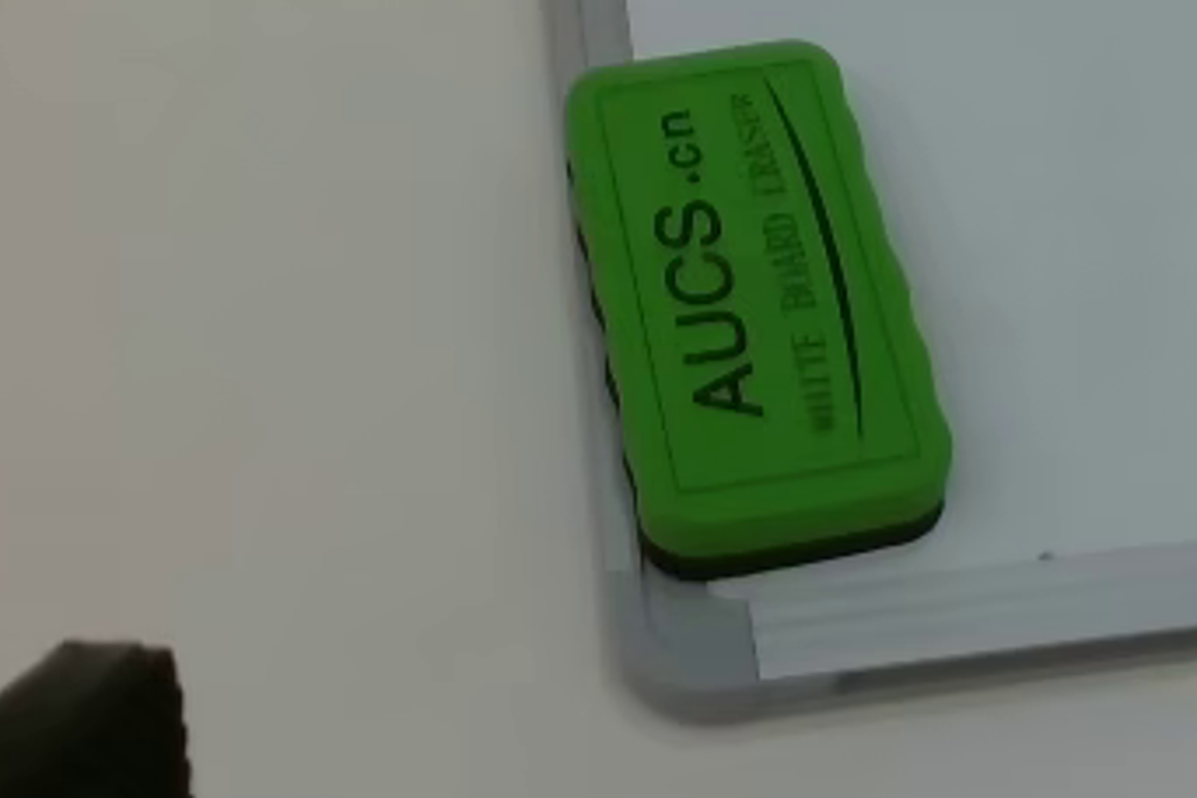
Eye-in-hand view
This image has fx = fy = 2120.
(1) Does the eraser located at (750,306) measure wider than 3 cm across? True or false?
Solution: true
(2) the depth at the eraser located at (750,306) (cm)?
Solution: It's about 40.6 cm away.
